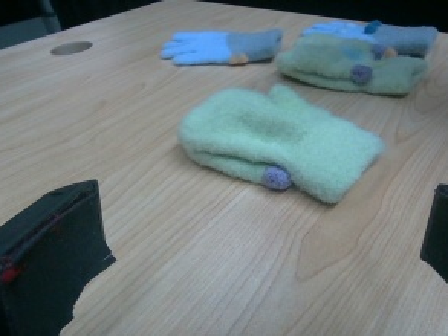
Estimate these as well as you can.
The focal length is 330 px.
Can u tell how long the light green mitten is 4.3 inches, roughly.
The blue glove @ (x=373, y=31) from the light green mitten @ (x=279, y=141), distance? It comes to 9.4 inches.
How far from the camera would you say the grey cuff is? 12.9 inches.
